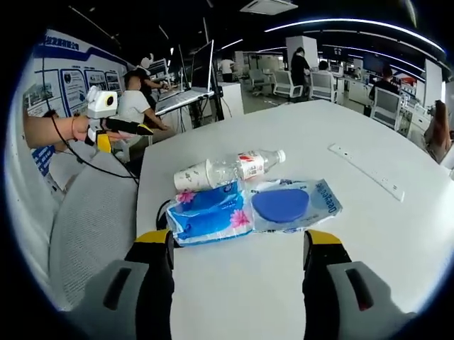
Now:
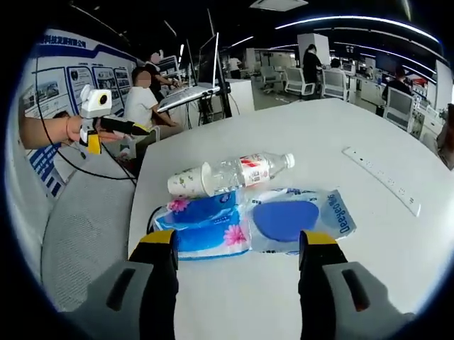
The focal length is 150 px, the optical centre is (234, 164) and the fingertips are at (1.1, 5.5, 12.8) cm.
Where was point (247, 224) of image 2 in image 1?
[250, 208]
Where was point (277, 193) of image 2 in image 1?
[271, 183]
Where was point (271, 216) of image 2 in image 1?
[268, 202]
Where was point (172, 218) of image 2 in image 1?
[181, 208]
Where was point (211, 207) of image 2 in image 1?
[216, 196]
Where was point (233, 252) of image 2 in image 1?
[239, 233]
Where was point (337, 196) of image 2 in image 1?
[324, 184]
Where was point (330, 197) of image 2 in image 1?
[318, 186]
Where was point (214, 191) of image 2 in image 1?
[216, 184]
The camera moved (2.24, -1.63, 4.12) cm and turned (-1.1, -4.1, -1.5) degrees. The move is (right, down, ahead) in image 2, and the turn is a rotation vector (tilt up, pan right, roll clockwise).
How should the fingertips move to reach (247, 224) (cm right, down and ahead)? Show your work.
Match in image 1: (250, 208)
Lens distortion: too large to triangulate
Estimated depth ≈ 19.5 cm
Right of the camera ≈ 1.7 cm
Down from the camera ≈ 8.3 cm
From the fingertips = (right, down, depth) − fingertips = (1.7, 8.3, 19.5) − (1.1, 5.5, 12.8) = (0.6, 2.8, 6.7) cm
If I closed now, would that point be between the fingertips? no
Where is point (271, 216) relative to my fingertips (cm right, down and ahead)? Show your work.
Match in image 1: (268, 202)
Lens distortion: too large to triangulate
Estimated depth ≈ 23.0 cm
Right of the camera ≈ 6.0 cm
Down from the camera ≈ 8.4 cm
From the fingertips = (right, down, depth) − fingertips = (6.0, 8.4, 23.0) − (1.1, 5.5, 12.8) = (4.9, 2.9, 10.2) cm
If I closed now, would that point be between the fingertips? no
